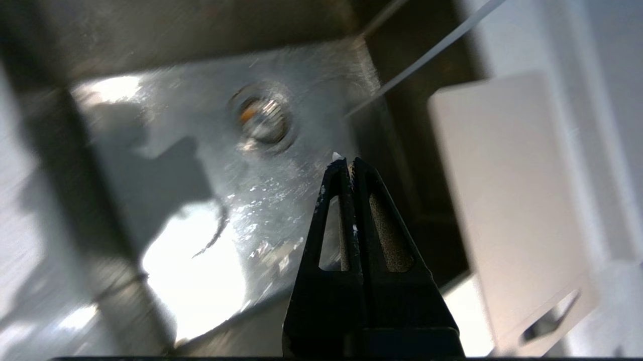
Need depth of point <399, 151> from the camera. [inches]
It's roughly 23.1 inches from the lens.
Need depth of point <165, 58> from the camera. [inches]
It's roughly 16.8 inches from the lens.
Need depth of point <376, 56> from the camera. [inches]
It's roughly 22.0 inches from the lens.
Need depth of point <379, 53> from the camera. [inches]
It's roughly 21.7 inches from the lens.
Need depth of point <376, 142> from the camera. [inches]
It's roughly 23.4 inches from the lens.
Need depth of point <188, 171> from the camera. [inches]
It's roughly 19.3 inches from the lens.
